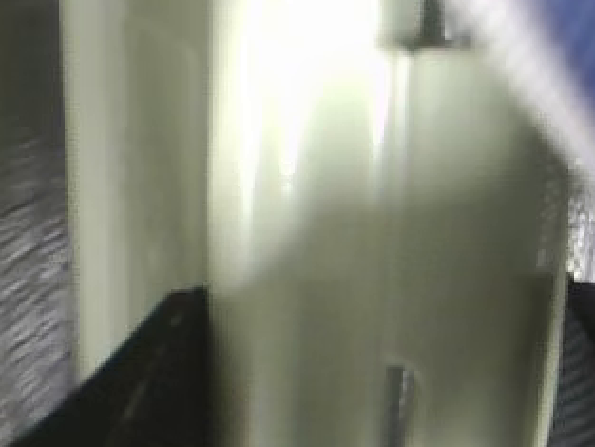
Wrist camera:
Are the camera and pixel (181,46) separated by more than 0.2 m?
No

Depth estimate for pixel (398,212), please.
Approx. 0.091 m

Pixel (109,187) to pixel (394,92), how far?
Approx. 0.069 m

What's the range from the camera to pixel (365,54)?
Approx. 0.086 m

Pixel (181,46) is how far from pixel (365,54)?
Approx. 0.038 m

